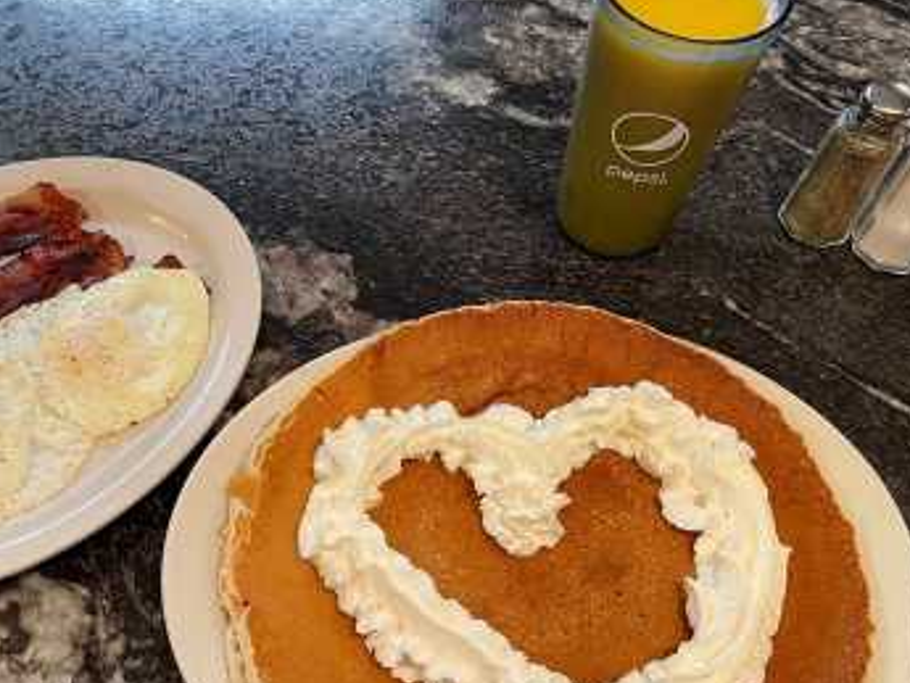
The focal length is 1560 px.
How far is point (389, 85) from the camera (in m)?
0.748
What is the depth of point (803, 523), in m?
0.560
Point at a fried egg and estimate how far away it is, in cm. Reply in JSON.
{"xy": [27, 394], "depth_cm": 62.1}
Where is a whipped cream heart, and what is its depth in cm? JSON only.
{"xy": [526, 520], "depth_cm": 55.4}
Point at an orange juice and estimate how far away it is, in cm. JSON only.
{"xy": [663, 77], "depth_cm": 58.8}
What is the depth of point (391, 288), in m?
0.676
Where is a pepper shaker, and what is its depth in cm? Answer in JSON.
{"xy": [848, 164], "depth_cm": 65.2}
